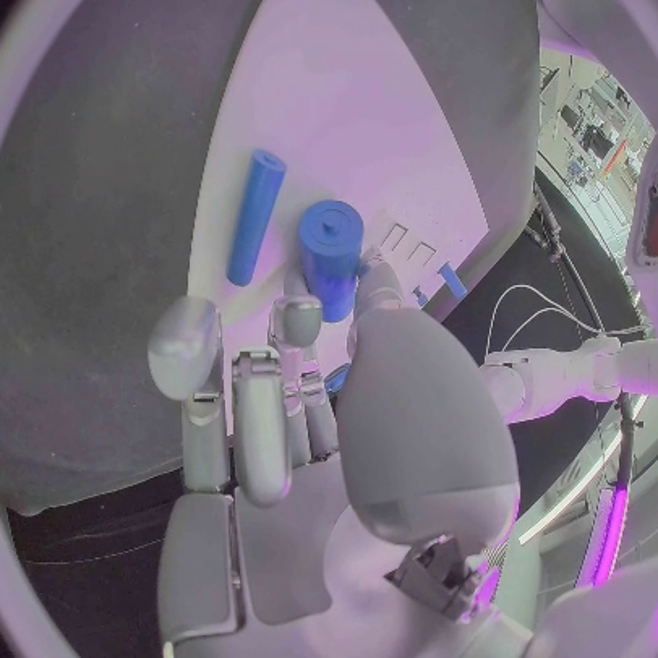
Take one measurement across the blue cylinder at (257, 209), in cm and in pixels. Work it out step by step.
Physical size ≈ 5.0 cm
Endpoints: (241, 286), (270, 155)
Size in pixels = sqrt((270 - 241)^2 + (286 - 155)^2) = 134 px
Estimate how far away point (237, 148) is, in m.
0.067
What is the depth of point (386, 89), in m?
0.079
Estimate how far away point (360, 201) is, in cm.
12.6
